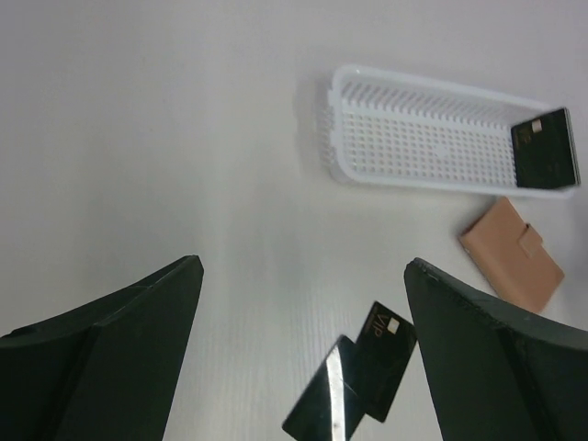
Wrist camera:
Input: Is the gripper located left or right of the white tray @ (413, 138) in the camera view?
1: right 2: left
Output: 2
Input: Is the dark card positioned on the right or on the left of the white tray @ (413, 138), as seen in the image?
1: right 2: left
Output: 1
Input: Which side of the frame should the small white square be slid toward to align with the gripper?
1: right 2: left
Output: 2
Input: Determine whether a 30 cm forward translation of the gripper leaves the fingertips short of the point level with the dark card.
1: No 2: Yes
Output: 1
Input: Ignoring left and right, is the dark card up or down from the small white square in the picture?
1: down 2: up
Output: 2
Input: Which direction on screen, down or up, brings the white tray @ (413, 138) to the small white square?
1: up 2: down
Output: 2
